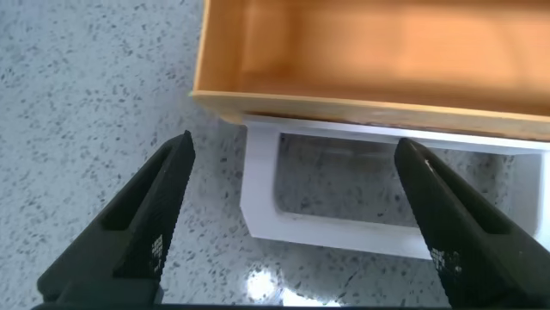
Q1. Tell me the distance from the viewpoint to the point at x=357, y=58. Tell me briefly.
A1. Measured from the camera, the point at x=357, y=58 is 15.7 cm away.

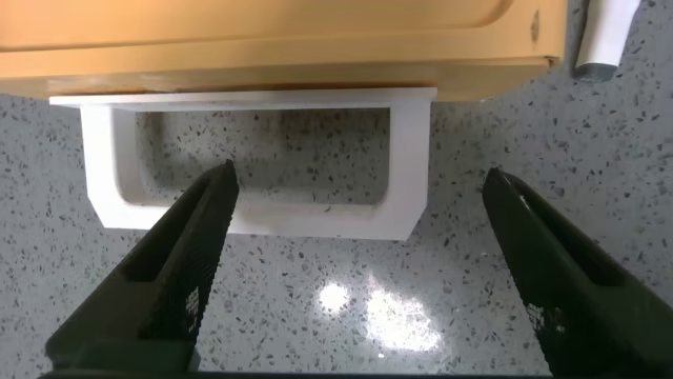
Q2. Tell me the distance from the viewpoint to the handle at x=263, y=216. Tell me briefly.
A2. Measured from the camera, the handle at x=263, y=216 is 13.9 cm away.

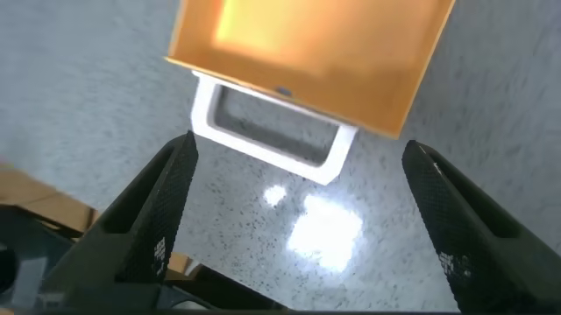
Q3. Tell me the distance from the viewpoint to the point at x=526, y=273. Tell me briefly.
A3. Measured from the camera, the point at x=526, y=273 is 6.6 cm away.

